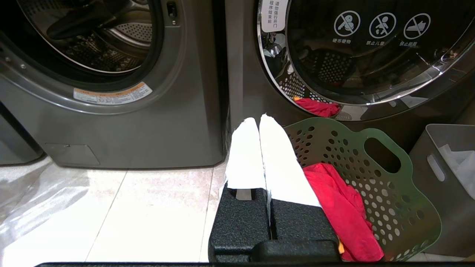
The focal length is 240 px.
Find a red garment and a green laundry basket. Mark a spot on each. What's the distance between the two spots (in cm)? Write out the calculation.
Red garment: at (324, 109), depth ≈ 66.4 cm
Green laundry basket: at (325, 143), depth ≈ 71.2 cm
Difference across the image ≈ 9.7 cm
Depth difference = 71.2 − 66.4 = 4.8 cm
Distance = √(difference across the image² + depth difference²) = √(9.7² + 4.8²) = 10.8 cm
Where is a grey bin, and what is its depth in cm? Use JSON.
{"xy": [438, 183], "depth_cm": 60.7}
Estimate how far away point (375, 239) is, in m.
0.638
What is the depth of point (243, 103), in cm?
67.3
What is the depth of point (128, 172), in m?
0.893
